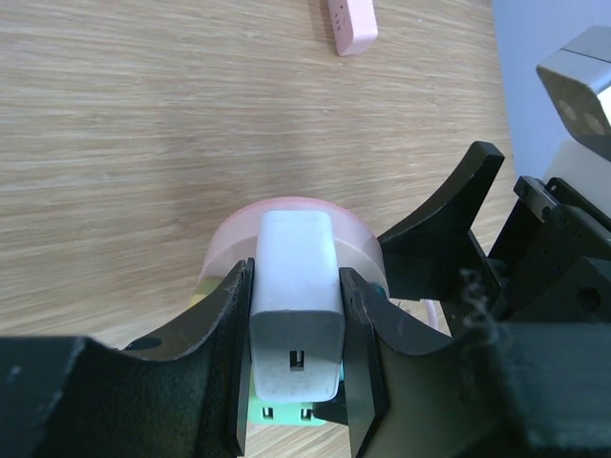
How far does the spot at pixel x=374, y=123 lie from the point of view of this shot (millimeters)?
406 millimeters.
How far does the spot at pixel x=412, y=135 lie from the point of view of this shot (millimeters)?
441 millimeters.
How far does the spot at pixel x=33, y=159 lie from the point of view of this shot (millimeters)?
232 millimeters.
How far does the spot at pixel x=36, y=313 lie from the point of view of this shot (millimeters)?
229 millimeters.
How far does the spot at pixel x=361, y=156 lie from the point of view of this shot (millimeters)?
392 millimeters.
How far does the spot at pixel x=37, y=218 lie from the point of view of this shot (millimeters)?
232 millimeters.
